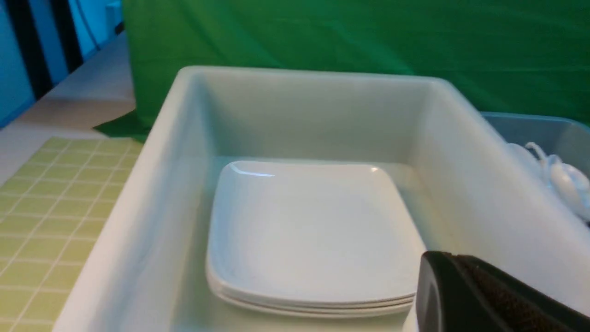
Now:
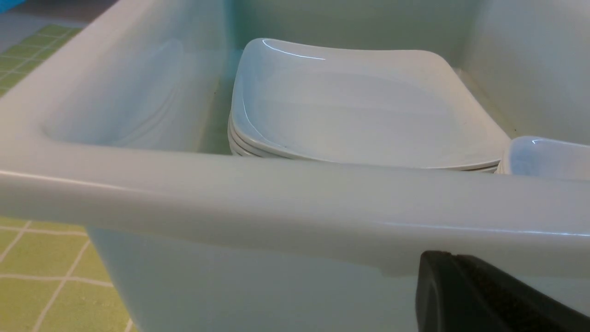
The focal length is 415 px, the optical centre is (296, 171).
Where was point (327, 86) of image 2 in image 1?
[288, 208]
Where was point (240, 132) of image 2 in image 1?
[214, 275]
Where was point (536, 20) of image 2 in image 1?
[458, 147]
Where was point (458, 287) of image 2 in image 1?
on the gripper
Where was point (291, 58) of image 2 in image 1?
[259, 179]
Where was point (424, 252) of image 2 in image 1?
on the gripper
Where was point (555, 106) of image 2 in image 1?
[472, 225]
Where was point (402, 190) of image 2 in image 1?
out of view
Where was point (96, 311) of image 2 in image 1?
out of view
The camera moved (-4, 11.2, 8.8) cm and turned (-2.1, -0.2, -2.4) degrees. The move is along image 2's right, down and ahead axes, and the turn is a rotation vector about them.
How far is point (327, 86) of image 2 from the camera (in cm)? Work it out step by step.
In image 1: (288, 208)
Lens distortion: small
Corrected for the turn = (288, 208) rotated by (2.1, 0.2, 2.4) degrees = (288, 192)
Shift in y = 192 - 86 = 106 px
Pixels from centre = 192 - 171 = 21 px
Depth = (focal length * move down - pixels from centre * move ahead) / shift = (415 * 11.2 - 21 * 8.8) / 106 = (4648 - 184.8) / 106 = 4463.2 / 106 = 42.1 cm
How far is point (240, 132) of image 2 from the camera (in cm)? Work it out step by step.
In image 1: (214, 275)
Lens distortion: small
Corrected for the turn = (214, 275) rotated by (2.1, 0.2, 2.4) degrees = (212, 255)
Shift in y = 255 - 132 = 123 px
Pixels from centre = 255 - 171 = 84 px
Depth = (focal length * move down - pixels from centre * move ahead) / shift = (415 * 11.2 - 84 * 8.8) / 123 = (4648 - 739.2) / 123 = 3908.8 / 123 = 31.8 cm
